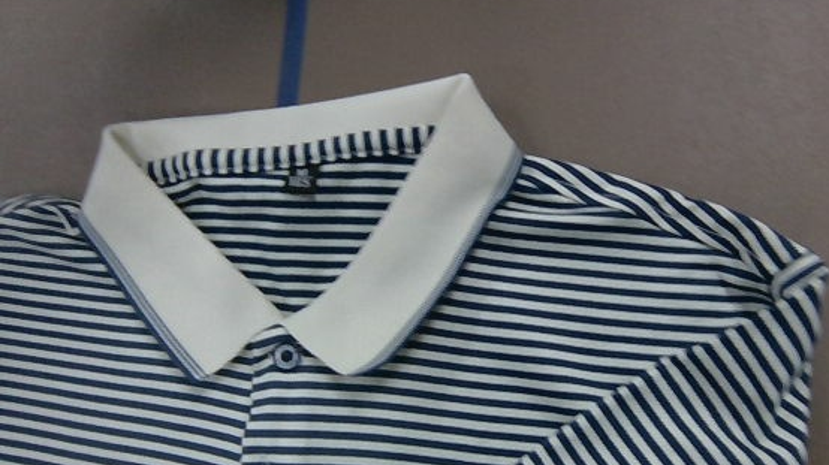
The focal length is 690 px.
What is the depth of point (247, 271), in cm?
29.9
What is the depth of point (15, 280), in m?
0.312
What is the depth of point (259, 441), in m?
0.277
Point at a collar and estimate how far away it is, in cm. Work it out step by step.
Position in the image: (190, 293)
Opposite edges: (110, 267), (486, 212)
Span in pixels = √((486 − 110)² + (267 − 212)²) = 380 px
Real span ≈ 16.5 cm
Depth = focal length × real span ÷ span in pixels = 690 × 16.5 ÷ 380 = 30.0 cm
